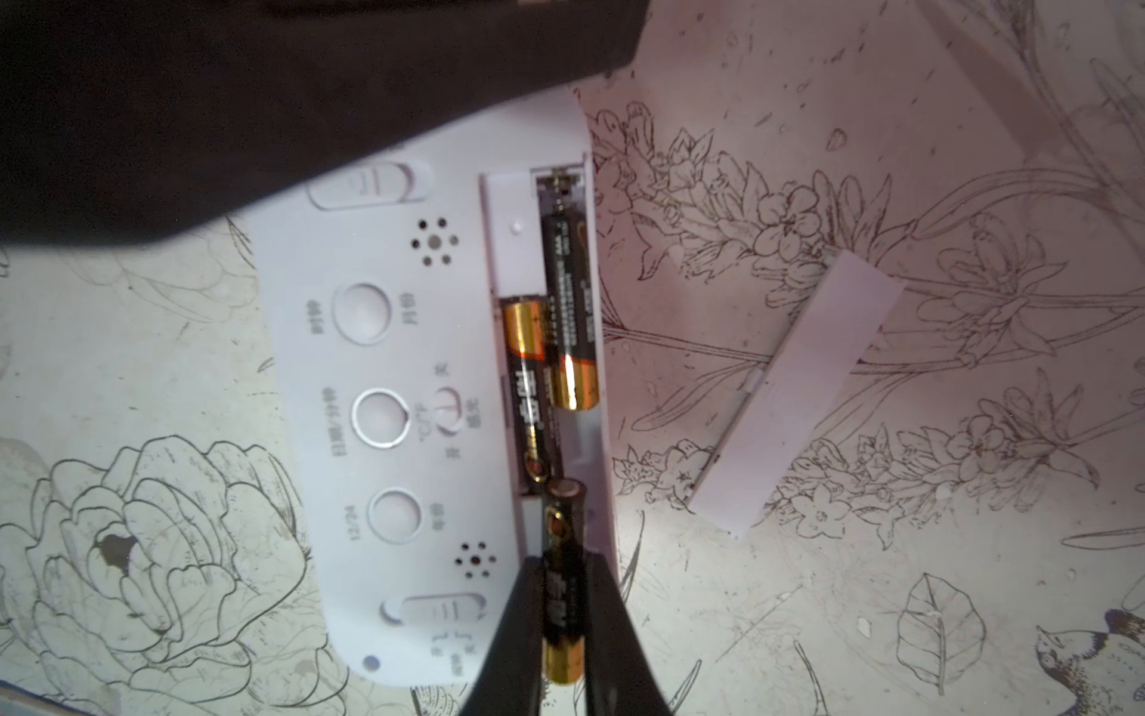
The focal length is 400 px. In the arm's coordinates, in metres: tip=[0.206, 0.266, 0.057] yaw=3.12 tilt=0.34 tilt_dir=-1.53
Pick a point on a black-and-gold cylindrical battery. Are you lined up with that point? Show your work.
Black-and-gold cylindrical battery: at (562, 559)
Going straight down, the gripper lands at: (565, 580)
Error right in the image ≈ -0.001 m
Error up in the image ≈ 0.009 m
Image right, in the arm's axes = (cos(yaw), sin(yaw)) = (cos(3.12), sin(3.12)) = (-1.000, 0.022)
Image up, in the arm's axes = (-sin(yaw), cos(yaw)) = (-0.022, -1.000)
Move = error right × image right + error up × image up = -0.001 × (-1.000, 0.022) + 0.009 × (-0.022, -1.000) = (0.001, -0.009) m
New position = tip + move = (0.206, 0.266) + (0.001, -0.009) = (0.207, 0.257) m
Distance to move = √(0.001² + (-0.009)²) = 0.009 m
Lined up (within 0.02 m)? 0.009 < 0.02, so yes
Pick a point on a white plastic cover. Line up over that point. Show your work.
White plastic cover: at (800, 398)
Going straight down, the gripper lands at: (565, 580)
Error right in the image ≈ 0.078 m
Error up in the image ≈ 0.032 m
Image right, in the arm's axes = (cos(yaw), sin(yaw)) = (cos(3.12), sin(3.12)) = (-1.000, 0.022)
Image up, in the arm's axes = (-sin(yaw), cos(yaw)) = (-0.022, -1.000)
Move = error right × image right + error up × image up = 0.078 × (-1.000, 0.022) + 0.032 × (-0.022, -1.000) = (-0.079, -0.030) m
New position = tip + move = (0.206, 0.266) + (-0.079, -0.030) = (0.127, 0.236) m
Distance to move = √((-0.079)² + (-0.030)²) = 0.085 m
Lined up before the move (within 0.02 m)? 0.085 ≥ 0.02, so no
